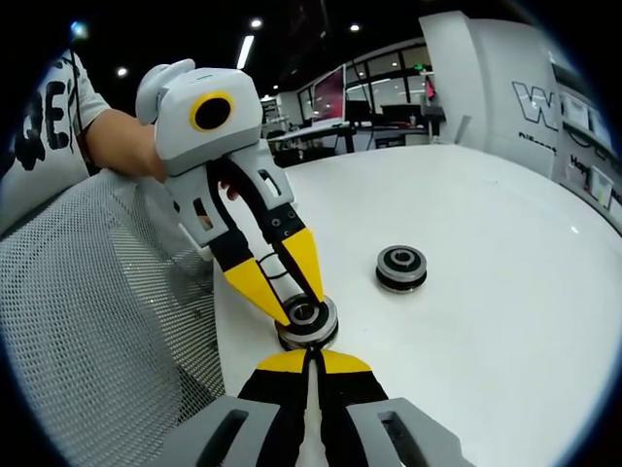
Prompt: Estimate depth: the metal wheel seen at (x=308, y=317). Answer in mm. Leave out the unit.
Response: 124

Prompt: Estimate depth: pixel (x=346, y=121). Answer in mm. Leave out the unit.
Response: 630

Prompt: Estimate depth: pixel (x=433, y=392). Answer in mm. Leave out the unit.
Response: 81

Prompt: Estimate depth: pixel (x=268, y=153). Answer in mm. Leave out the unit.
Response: 146

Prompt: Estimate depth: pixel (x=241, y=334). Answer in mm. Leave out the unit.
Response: 140

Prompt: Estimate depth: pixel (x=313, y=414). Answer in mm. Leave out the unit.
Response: 86

